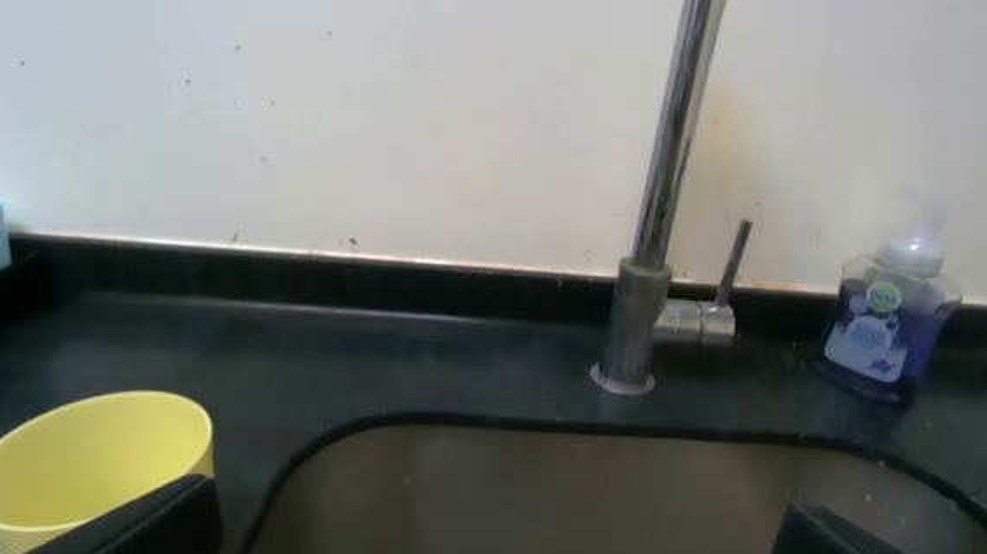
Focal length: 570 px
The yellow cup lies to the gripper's left.
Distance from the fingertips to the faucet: 32.0 cm.
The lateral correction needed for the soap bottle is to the right.
